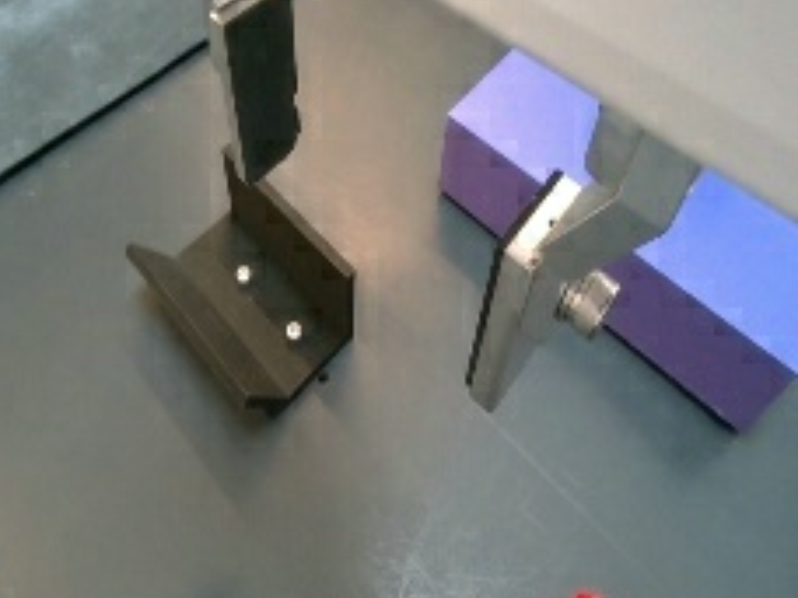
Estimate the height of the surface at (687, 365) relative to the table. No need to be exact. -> ~0.02 m
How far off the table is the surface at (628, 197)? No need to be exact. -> ~0.23 m
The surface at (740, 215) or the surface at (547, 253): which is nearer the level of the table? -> the surface at (740, 215)
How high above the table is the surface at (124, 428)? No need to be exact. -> ~0.00 m
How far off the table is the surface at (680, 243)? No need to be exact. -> ~0.05 m
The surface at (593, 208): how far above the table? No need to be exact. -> ~0.22 m
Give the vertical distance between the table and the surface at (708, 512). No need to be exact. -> ~0.00 m
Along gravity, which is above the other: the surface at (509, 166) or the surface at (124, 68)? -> the surface at (509, 166)
